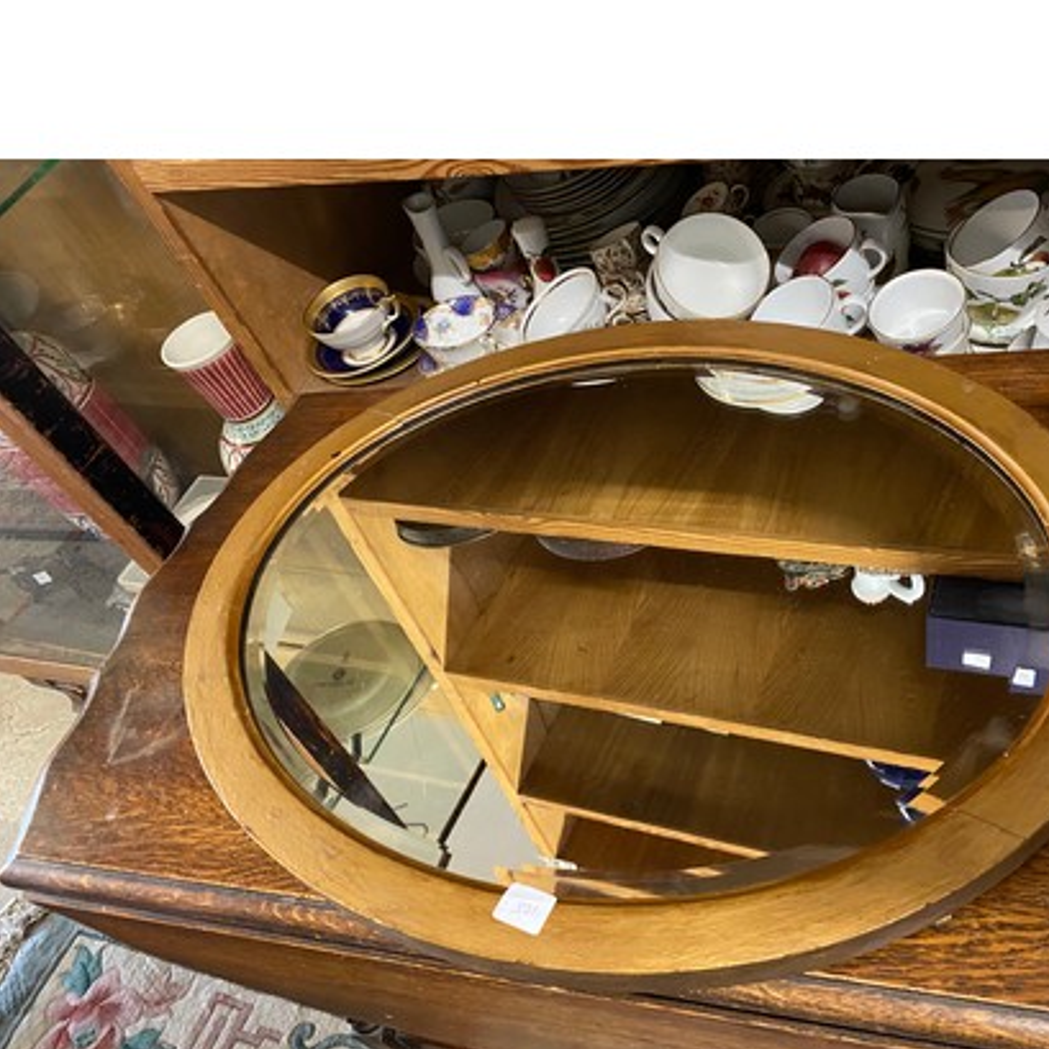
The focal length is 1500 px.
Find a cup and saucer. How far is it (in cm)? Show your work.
Position in the image: (368, 360)
Edge pixels: (311, 373), (411, 332)
Size in pixels = √((411 - 311)² + (373 - 332)²) = 108 px
Physical size ≈ 9.4 cm
Distance from the camera = focal length × physical size / size in pixels = 1500 × 9.4 / 108 = 130.6 cm
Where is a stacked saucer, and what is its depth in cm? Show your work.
Position in the image: (593, 203)
Edge pixels: (498, 214), (696, 183)
Size in pixels = √((696 - 498)² + (214 - 183)²) = 200 px
Physical size ≈ 16.8 cm
Distance from the camera = focal length × physical size / size in pixels = 1500 × 16.8 / 200 = 126.0 cm
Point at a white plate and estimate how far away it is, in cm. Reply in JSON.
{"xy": [983, 185], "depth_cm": 119.2}
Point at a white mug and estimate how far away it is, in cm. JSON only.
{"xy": [1014, 296], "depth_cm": 113.9}
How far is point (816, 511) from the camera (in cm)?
98.4
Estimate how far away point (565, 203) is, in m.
1.254
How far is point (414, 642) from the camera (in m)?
0.991
